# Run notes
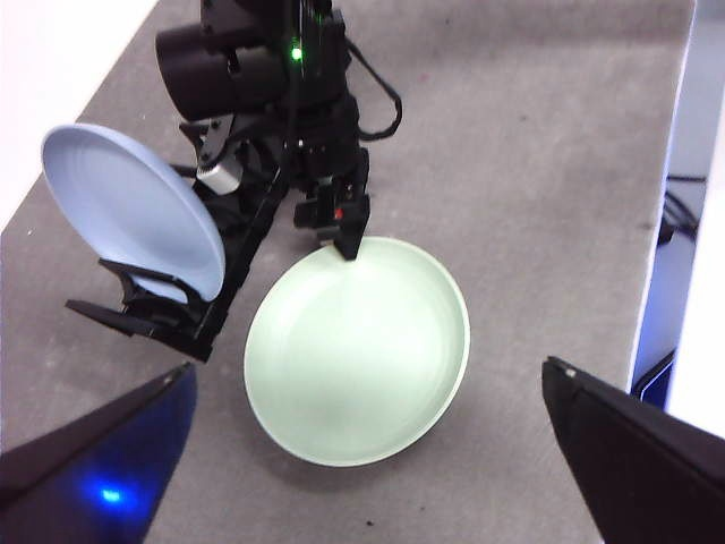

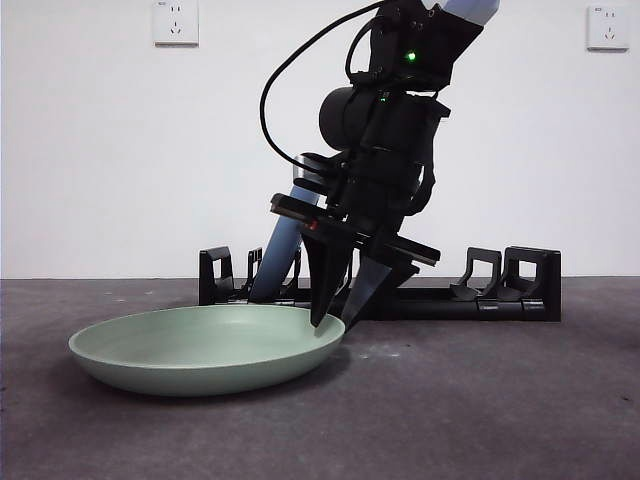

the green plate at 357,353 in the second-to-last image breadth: 202 mm
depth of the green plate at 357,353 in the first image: 451 mm
